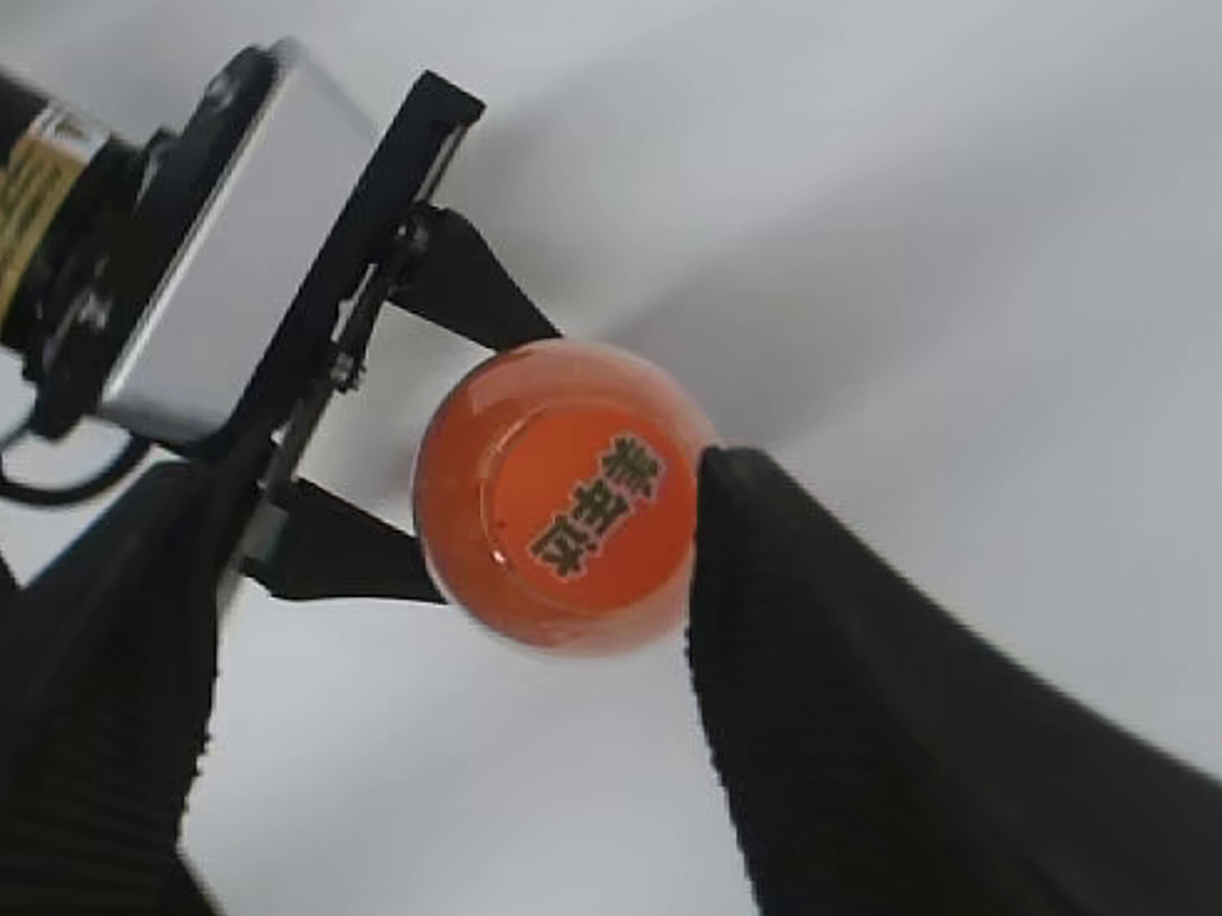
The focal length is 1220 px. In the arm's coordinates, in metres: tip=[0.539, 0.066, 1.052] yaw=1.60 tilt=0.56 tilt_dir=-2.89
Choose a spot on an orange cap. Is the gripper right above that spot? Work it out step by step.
Orange cap: at (553, 486)
Spot straight below the gripper: (507, 511)
Error right in the picture ~ 0.007 m
Error up in the picture ~ 0.004 m
Picture right, in the arm's axes = (cos(yaw), sin(yaw)) = (cos(1.60), sin(1.60)) = (-0.029, 1.000)
Picture up, in the arm's axes = (-sin(yaw), cos(yaw)) = (-1.000, -0.029)
Move = error right * picture right + error up * picture up = 0.007 * (-0.029, 1.000) + 0.004 * (-1.000, -0.029) = (-0.004, 0.007) m
New position = tip + move = (0.539, 0.066) + (-0.004, 0.007) = (0.535, 0.073) m
Distance to move = sqrt((-0.004)**2 + 0.007**2) = 0.008 m
Lined up (within 0.02 m)? 0.008 < 0.02, so yes
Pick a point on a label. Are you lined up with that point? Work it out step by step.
Label: at (23, 200)
Spot straight below the gripper: (507, 511)
Error right in the picture ~ -0.115 m
Error up in the picture ~ 0.064 m
Picture right, in the arm's axes = (cos(yaw), sin(yaw)) = (cos(1.60), sin(1.60)) = (-0.029, 1.000)
Picture up, in the arm's axes = (-sin(yaw), cos(yaw)) = (-1.000, -0.029)
Move = error right * picture right + error up * picture up = -0.115 * (-0.029, 1.000) + 0.064 * (-1.000, -0.029) = (-0.061, -0.117) m
New position = tip + move = (0.539, 0.066) + (-0.061, -0.117) = (0.478, -0.051) m
Distance to move = sqrt((-0.061)**2 + (-0.117)**2) = 0.132 m
Lined up (within 0.02 m)? 0.132 >= 0.02, so no
